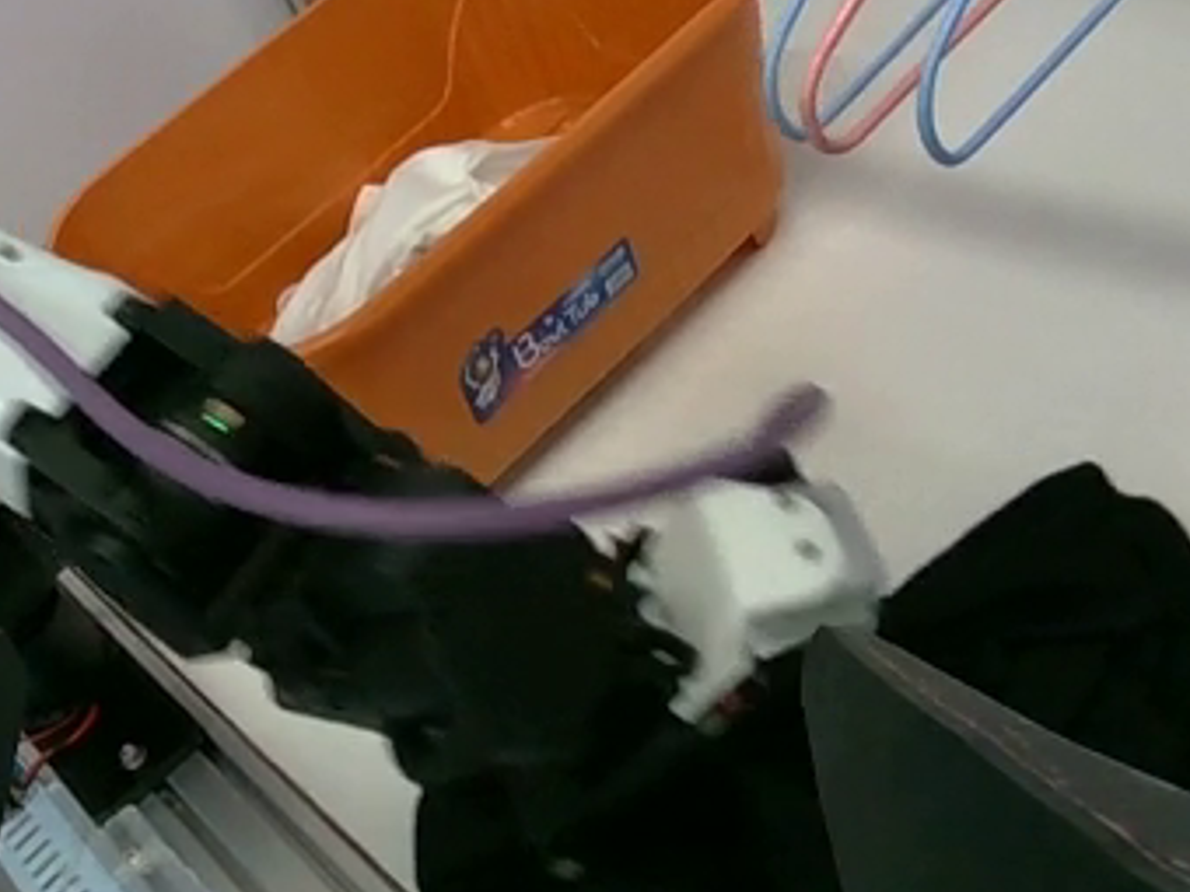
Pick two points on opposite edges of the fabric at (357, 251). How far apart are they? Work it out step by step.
True size ≈ 15.9 cm
Endpoints: (273, 323), (490, 140)
Size in pixels = √((490 - 273)² + (323 - 140)²) = 284 px
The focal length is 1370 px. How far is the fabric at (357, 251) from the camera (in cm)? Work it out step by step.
Distance from the camera = focal length · true size / size in pixels = 1370 · 15.9 / 284 = 76.7 cm
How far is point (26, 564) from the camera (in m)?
0.658
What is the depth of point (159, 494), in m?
0.362
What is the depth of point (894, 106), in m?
0.802
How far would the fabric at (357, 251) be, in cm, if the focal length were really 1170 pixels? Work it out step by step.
Distance from the camera = focal length · true size / size in pixels = 1170 · 15.9 / 284 = 65.5 cm
